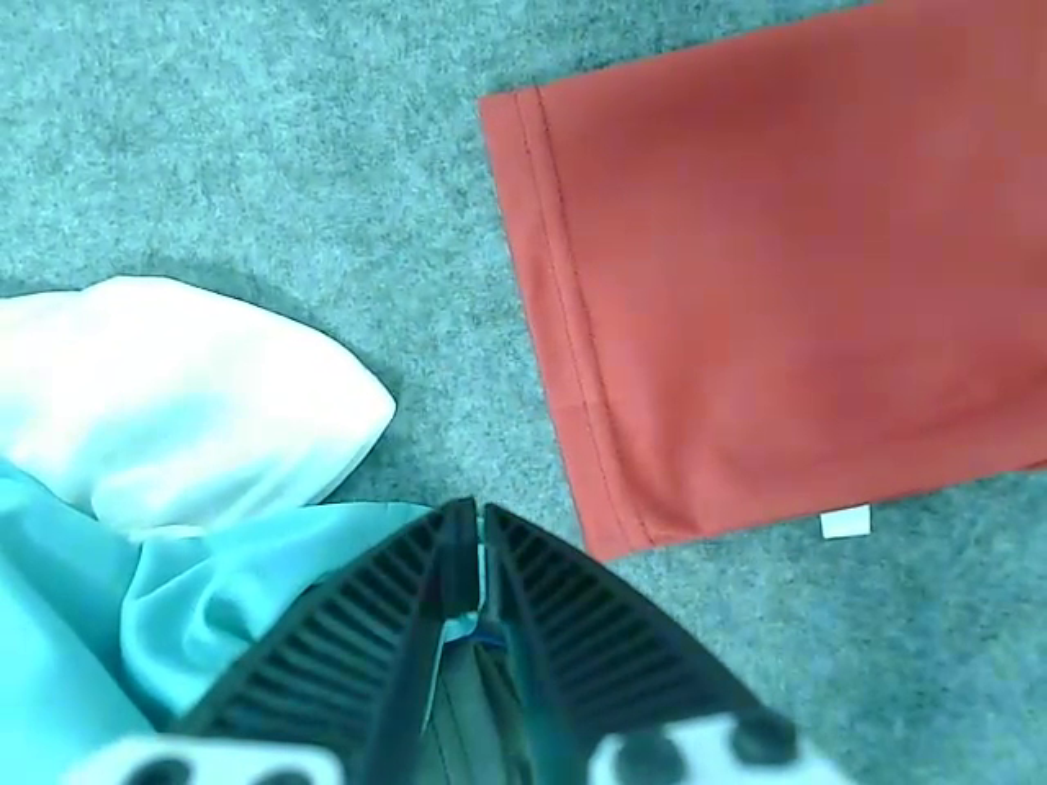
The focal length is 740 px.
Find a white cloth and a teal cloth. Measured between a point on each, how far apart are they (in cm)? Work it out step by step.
White cloth: pixel (166, 401), depth ≈ 23.7 cm
Teal cloth: pixel (118, 628), depth ≈ 18.9 cm
Offset in the image plane ≈ 5.9 cm
Depth offset = 23.7 - 18.9 = 4.8 cm
Straight-line distance = sqrt(offset in the image plane^2 + depth offset^2) = sqrt(5.9^2 + 4.8^2) = 7.6 cm
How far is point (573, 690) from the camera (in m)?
0.087
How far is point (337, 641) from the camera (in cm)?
9.3
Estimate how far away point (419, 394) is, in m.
0.242
